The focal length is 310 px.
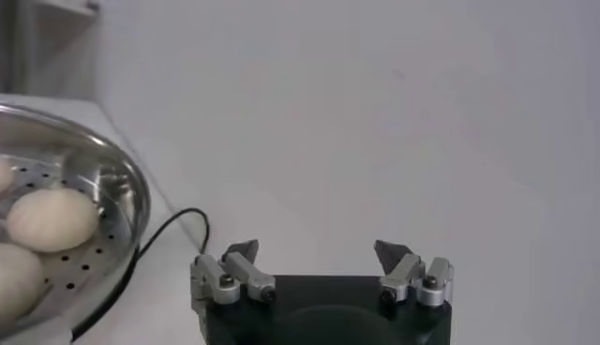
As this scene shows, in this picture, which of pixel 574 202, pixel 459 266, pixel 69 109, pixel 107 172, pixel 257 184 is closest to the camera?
pixel 574 202

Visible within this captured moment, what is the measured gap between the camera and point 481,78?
0.964ft

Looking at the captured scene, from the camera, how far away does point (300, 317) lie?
0.13 metres

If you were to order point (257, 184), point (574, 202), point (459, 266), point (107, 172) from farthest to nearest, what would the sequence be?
point (257, 184) > point (107, 172) > point (459, 266) > point (574, 202)

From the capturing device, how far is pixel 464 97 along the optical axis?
0.30 metres

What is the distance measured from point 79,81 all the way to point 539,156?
109.0cm

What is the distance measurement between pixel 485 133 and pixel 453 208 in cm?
8.0

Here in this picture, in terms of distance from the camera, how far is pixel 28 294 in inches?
9.92

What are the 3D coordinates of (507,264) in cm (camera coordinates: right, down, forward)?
(19.2, 8.6, 28.6)

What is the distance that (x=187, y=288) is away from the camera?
0.52 metres

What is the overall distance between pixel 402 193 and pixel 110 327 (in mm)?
430

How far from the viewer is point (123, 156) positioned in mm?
377

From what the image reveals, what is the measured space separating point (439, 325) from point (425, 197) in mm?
216

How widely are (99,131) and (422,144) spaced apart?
74.3 cm

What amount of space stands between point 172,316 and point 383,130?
16.40 inches

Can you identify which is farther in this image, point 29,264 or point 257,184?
point 257,184

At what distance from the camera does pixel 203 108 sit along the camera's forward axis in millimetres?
555

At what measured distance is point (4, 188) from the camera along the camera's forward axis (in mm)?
348

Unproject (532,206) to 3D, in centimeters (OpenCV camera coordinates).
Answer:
(20.8, 3.0, 27.7)

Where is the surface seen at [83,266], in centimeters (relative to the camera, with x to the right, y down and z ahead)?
(-23.2, 9.8, 32.2)

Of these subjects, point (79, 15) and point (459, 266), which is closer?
point (459, 266)

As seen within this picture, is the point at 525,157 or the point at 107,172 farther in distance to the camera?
the point at 107,172

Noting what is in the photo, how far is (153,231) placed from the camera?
580mm
